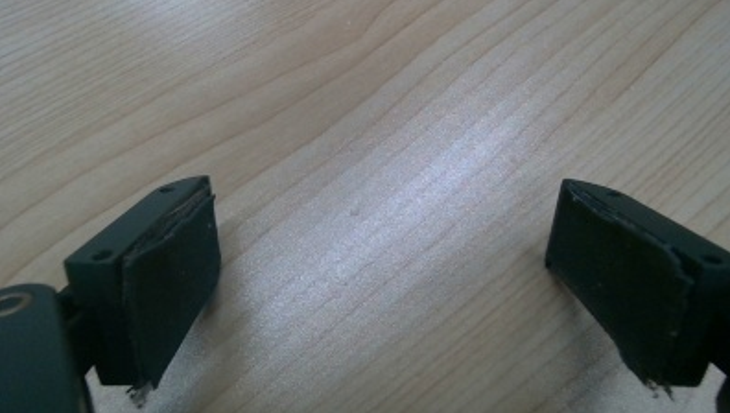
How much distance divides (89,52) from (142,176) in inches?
2.07

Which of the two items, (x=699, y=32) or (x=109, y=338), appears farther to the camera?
(x=699, y=32)

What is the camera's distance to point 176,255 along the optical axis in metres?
0.073

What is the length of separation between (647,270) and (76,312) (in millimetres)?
95

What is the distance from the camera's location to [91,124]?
4.54 inches

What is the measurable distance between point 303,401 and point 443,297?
40 mm

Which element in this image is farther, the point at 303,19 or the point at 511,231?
the point at 303,19

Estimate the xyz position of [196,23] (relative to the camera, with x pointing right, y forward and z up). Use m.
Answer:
(-0.057, 0.134, 0.062)

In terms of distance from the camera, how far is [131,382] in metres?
0.064

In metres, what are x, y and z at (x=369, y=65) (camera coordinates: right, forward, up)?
(0.001, 0.128, 0.045)

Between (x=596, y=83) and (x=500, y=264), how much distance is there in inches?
2.82

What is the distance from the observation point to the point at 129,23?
13.3 centimetres

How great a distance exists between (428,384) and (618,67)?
118 mm

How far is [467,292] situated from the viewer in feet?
0.326

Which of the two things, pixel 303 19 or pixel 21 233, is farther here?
pixel 303 19

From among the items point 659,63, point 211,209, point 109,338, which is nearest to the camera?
point 109,338

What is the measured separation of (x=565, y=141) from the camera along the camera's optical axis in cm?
11.9

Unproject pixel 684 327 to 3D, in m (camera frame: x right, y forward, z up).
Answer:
(0.050, 0.063, -0.019)

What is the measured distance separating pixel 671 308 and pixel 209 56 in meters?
0.134

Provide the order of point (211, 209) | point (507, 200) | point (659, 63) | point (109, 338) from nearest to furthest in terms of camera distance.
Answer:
point (109, 338) < point (211, 209) < point (507, 200) < point (659, 63)

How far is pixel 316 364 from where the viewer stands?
0.299 ft

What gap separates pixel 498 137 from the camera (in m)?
0.119

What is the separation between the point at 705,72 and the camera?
132 mm
